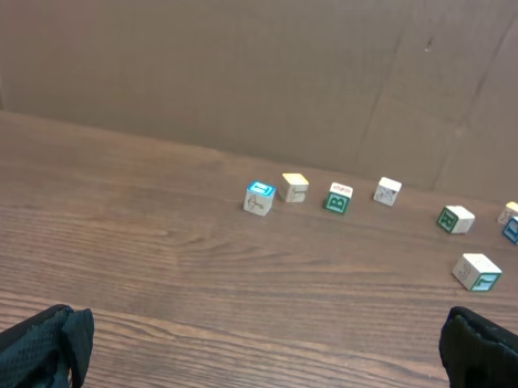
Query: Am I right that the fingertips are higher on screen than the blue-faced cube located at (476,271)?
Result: No.
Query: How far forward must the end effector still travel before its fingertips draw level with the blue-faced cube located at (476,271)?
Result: I'd say 9.8 inches.
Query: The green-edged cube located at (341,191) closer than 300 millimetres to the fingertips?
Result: no
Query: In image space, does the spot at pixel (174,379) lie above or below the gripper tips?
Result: In the image, the spot at pixel (174,379) is below the gripper tips.
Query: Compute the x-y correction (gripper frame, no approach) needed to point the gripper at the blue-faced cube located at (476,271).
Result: The sideways and vertical offset from the gripper's axis to the blue-faced cube located at (476,271) is 9.7 inches to the right and 6.7 inches down.
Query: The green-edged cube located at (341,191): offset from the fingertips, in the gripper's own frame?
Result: Go 4.8 inches to the right, 5.3 inches down and 15.0 inches forward.
